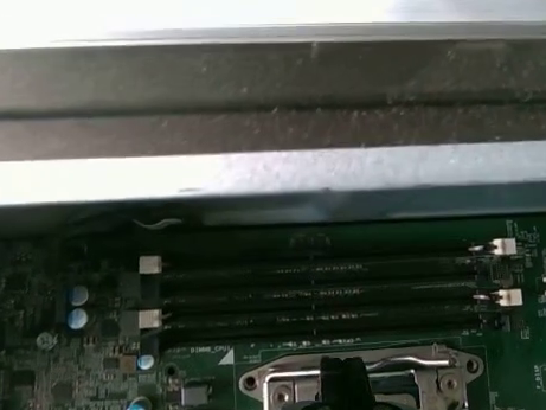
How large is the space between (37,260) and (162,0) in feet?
0.455

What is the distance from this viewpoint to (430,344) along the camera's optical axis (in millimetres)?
194

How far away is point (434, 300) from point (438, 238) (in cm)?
2.7

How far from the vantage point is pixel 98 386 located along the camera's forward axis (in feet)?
0.646

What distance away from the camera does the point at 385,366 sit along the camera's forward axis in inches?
7.54

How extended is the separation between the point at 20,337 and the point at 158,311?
0.208 ft

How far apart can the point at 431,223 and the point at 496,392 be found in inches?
3.03

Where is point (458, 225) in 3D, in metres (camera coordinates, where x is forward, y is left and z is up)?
(0.203, -0.083, -0.009)

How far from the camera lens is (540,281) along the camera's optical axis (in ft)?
0.652

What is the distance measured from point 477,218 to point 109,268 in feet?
0.530

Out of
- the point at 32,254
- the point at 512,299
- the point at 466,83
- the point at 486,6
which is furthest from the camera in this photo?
the point at 486,6

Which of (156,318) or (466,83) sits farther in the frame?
(156,318)

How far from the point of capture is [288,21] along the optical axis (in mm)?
238

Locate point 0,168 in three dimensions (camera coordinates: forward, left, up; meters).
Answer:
(0.057, 0.031, 0.004)

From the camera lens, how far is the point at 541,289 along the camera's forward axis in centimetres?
19.8

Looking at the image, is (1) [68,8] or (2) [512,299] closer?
(2) [512,299]

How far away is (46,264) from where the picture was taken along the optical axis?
20.4cm

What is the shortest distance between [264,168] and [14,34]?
0.774 feet

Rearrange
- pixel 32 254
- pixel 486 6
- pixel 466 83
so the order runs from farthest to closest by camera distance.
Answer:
pixel 486 6, pixel 32 254, pixel 466 83

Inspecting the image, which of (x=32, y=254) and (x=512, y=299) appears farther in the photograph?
(x=32, y=254)

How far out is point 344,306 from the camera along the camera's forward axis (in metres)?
0.197

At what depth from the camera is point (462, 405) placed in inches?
7.37

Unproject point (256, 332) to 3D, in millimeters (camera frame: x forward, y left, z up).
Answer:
(197, 7, -53)
